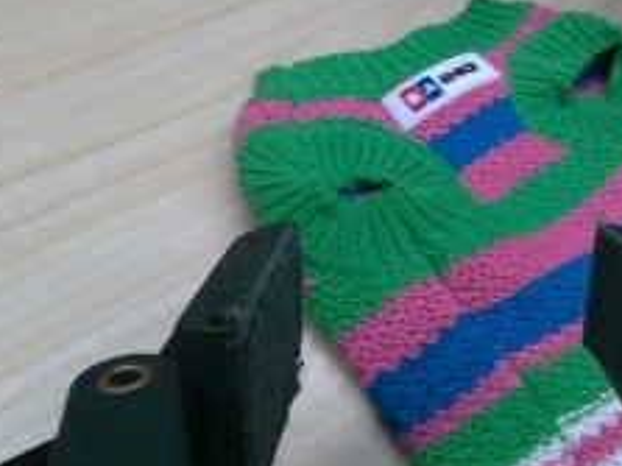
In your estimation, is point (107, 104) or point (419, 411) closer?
point (419, 411)

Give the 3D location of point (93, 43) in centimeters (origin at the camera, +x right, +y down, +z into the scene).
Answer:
(-7.1, -6.3, 21.1)

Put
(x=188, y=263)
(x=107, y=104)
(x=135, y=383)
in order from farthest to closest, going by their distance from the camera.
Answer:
1. (x=107, y=104)
2. (x=188, y=263)
3. (x=135, y=383)

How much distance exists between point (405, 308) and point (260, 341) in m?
0.08

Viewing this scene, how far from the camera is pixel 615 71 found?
203mm

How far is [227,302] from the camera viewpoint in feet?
0.25

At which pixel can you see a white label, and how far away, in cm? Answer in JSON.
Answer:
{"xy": [442, 87], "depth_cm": 18.7}

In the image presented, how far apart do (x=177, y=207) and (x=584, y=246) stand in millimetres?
116

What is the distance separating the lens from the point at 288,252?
0.10 metres

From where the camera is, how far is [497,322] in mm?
148

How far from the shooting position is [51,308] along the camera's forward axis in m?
0.16

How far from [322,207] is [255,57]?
0.08 metres

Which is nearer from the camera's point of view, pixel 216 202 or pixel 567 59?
pixel 216 202

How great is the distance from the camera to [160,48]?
212 millimetres

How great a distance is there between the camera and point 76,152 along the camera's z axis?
0.604ft

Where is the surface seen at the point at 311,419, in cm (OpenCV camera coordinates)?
(0.0, 4.3, 14.2)

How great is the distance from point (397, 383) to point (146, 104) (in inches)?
4.64

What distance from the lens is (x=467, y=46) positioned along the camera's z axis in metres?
0.21
